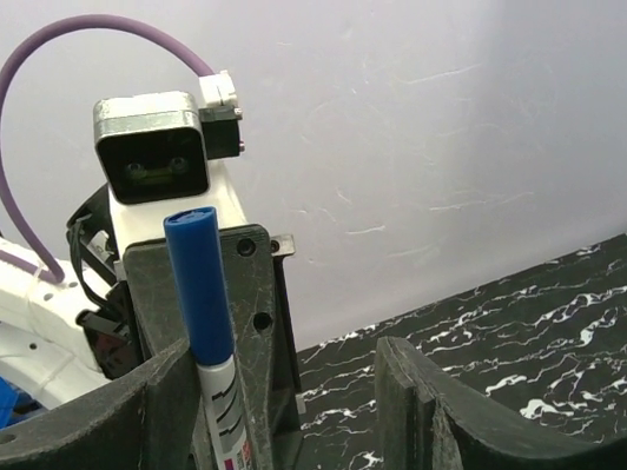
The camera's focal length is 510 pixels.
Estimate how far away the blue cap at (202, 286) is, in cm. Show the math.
Real size ≈ 1.2 cm
Edge pixels: (177, 290), (224, 284)
Size in pixels = sqrt((224 - 177)^2 + (290 - 284)^2) = 47 px
Distance = focal length * real size / size in pixels = 510 * 1.2 / 47 = 13.0 cm
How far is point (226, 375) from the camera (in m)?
0.139
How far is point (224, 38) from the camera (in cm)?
61.4
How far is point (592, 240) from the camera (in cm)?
80.9
